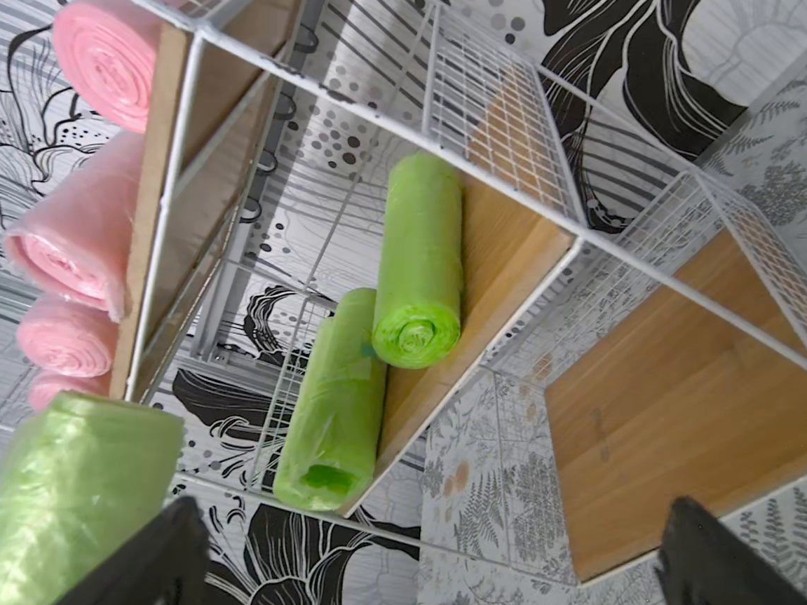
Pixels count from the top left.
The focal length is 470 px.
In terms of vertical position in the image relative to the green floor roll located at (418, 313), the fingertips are further down.
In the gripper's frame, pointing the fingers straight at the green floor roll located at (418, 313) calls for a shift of 9 mm to the left and 43 mm down.
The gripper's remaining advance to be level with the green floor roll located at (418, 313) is 137 mm.
